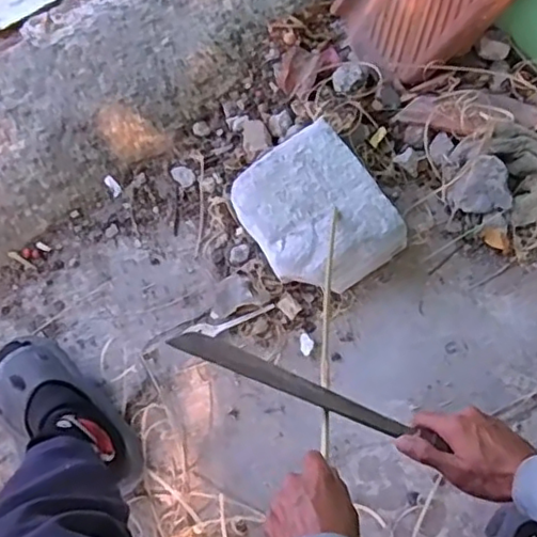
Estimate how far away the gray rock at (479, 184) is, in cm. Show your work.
Edge pixels: (446, 195), (511, 195)
Actual size ≈ 10.2 cm
Size in the image = 511 − 446 = 65 px
Focal length ≈ 640 px
Distance from the camera = focal length × actual size / size in the image = 640 × 10.2 / 65 = 100.4 cm
